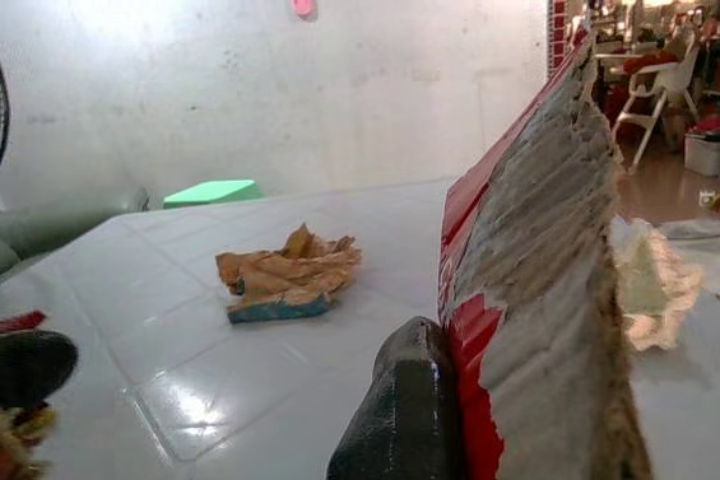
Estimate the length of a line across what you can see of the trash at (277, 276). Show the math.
Real size ~ 13.1 cm
Edge pixels: (227, 287), (360, 259)
Size in the image = sqrt((360 - 227)**2 + (287 - 259)**2) = 136 px
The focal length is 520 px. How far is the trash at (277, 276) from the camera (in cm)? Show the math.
Depth = focal length * real size / size in the image = 520 * 13.1 / 136 = 50.1 cm
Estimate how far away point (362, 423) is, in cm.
7.0
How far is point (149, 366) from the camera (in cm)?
41.6
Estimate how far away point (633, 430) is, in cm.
6.3
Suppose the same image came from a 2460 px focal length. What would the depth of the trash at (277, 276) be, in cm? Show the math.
Depth = focal length * real size / size in the image = 2460 * 13.1 / 136 = 237.0 cm
